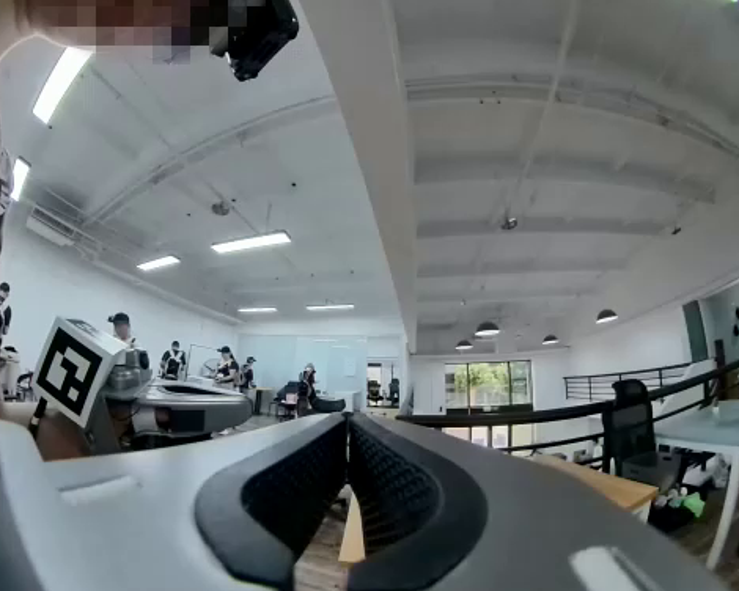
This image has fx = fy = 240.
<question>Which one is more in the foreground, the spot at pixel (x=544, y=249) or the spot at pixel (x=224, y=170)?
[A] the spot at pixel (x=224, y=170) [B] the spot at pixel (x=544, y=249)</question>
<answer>A</answer>
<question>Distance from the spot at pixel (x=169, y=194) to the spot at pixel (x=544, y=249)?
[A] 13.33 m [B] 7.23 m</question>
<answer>B</answer>
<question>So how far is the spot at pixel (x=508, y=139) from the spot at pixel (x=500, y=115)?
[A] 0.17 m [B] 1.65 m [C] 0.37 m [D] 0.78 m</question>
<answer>C</answer>
